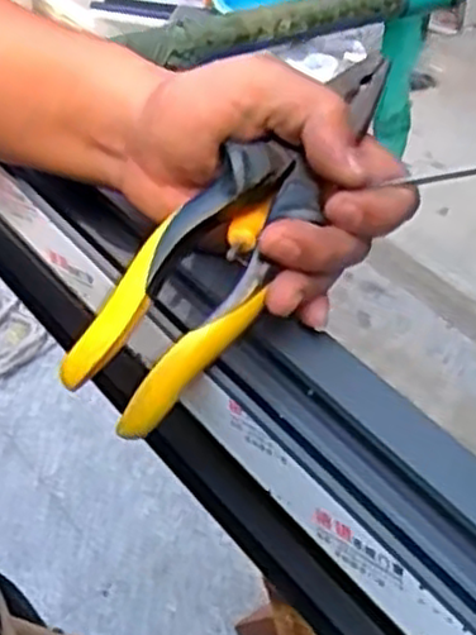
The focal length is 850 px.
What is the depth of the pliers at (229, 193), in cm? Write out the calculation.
Opposite edges: (340, 72), (80, 386)
Real size parallel to the image plane: about 17.6 cm
Size in pixels = sqrt((340 - 80)^2 + (386 - 72)^2) = 408 px
Distance from the camera = focal length * real size / size in pixels = 850 * 17.6 / 408 = 36.7 cm
